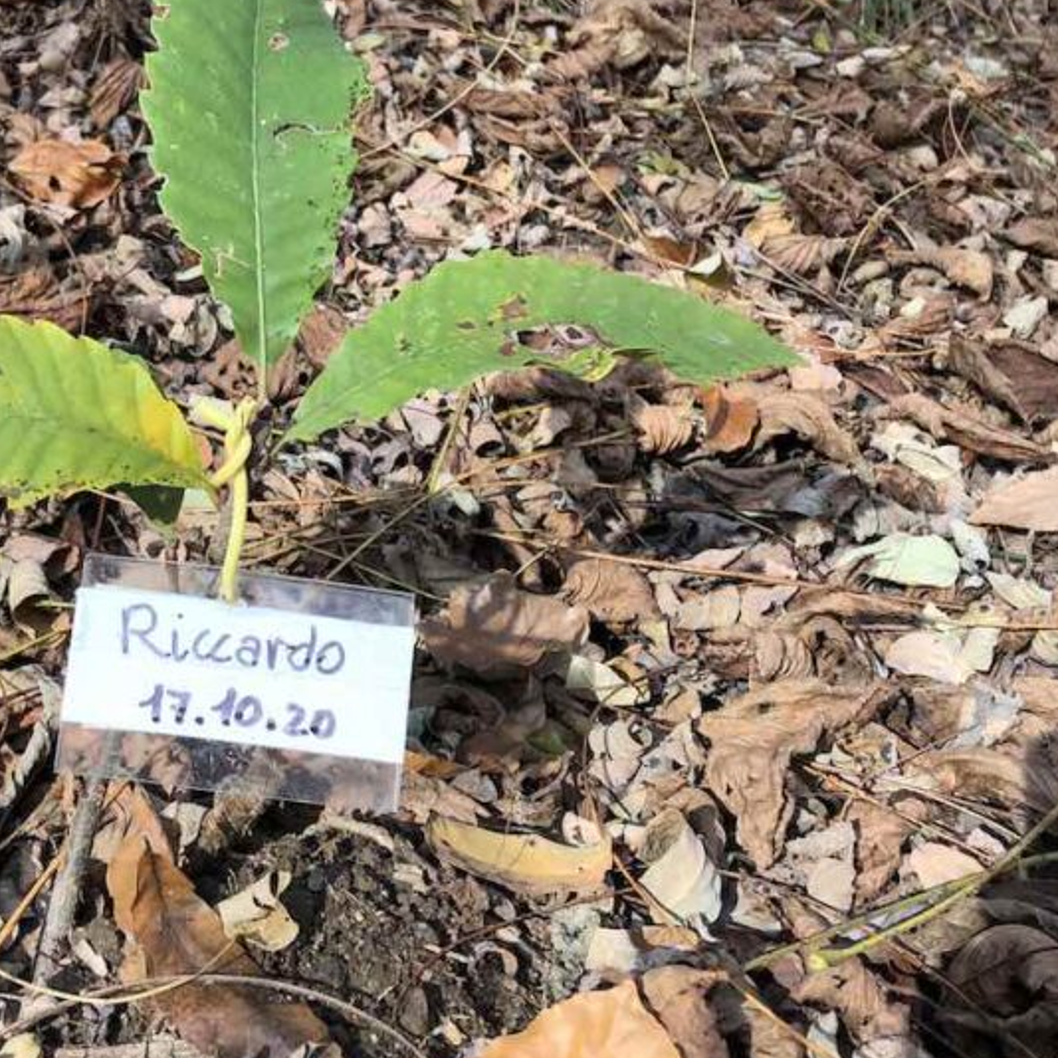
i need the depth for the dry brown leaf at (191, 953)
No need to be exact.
Roughly 58 cm.

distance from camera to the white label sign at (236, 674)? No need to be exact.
Its depth is about 55 cm.

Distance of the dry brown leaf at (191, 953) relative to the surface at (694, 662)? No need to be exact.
Close to 22 cm.

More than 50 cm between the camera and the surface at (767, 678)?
yes

